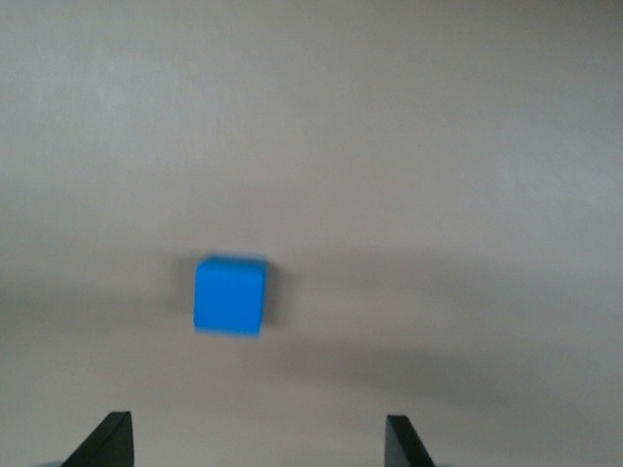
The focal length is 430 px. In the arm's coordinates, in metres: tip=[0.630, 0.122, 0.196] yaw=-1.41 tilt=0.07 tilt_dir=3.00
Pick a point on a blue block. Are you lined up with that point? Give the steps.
Blue block: pixel (230, 282)
Spot straight below the gripper: (281, 294)
Error right in the image ≈ -0.036 m
Error up in the image ≈ 0.021 m
Image right, in the arm's axes = (cos(yaw), sin(yaw)) = (cos(-1.41), sin(-1.41)) = (0.160, -0.987)
Image up, in the arm's axes = (-sin(yaw), cos(yaw)) = (0.987, 0.160)
Move = error right × image right + error up × image up = -0.036 × (0.160, -0.987) + 0.021 × (0.987, 0.160) = (0.015, 0.039) m
Target = tip + move = (0.630, 0.122) + (0.015, 0.039) = (0.645, 0.161) m
Length of the move = √(0.015² + 0.039²) = 0.042 m
Lined up (within 0.02 m)? 0.042 ≥ 0.02, so no
